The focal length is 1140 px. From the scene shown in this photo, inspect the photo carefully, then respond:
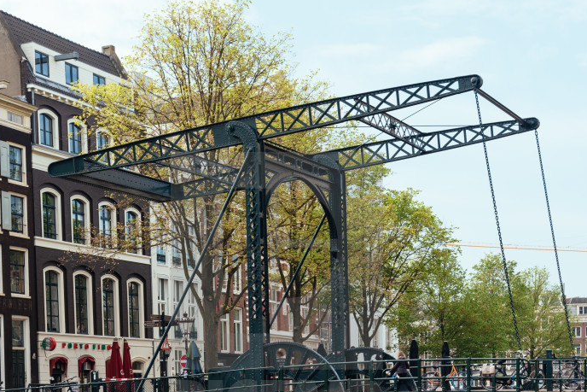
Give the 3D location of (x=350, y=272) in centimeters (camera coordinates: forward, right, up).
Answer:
(4170, 208, -282)

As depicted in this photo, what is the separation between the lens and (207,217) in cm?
3413

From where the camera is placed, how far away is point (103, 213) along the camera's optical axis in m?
48.1

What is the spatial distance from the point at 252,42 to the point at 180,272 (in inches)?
868

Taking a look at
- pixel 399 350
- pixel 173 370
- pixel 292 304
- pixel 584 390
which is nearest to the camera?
pixel 584 390

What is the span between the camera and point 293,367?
2673cm

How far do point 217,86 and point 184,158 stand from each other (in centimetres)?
456

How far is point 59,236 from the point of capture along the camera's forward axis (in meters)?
45.5

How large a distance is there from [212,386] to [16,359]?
57.2 ft

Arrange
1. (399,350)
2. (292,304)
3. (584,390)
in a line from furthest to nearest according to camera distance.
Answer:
1. (399,350)
2. (292,304)
3. (584,390)

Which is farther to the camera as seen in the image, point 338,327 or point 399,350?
point 399,350

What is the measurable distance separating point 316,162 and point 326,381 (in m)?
5.71

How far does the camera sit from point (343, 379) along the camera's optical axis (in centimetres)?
2597

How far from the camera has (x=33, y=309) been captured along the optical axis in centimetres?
4328

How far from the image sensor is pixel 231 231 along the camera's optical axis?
3371cm

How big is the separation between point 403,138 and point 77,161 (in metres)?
8.09

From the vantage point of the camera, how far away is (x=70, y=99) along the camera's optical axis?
46991mm

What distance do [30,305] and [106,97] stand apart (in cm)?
1174

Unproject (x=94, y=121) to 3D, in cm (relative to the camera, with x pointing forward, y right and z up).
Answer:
(4581, -802, 298)

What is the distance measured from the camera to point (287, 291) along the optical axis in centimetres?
3226

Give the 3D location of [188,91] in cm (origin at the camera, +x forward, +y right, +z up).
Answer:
(3412, -313, 311)

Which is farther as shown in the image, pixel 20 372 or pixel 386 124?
pixel 20 372

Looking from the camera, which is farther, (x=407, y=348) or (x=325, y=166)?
(x=407, y=348)
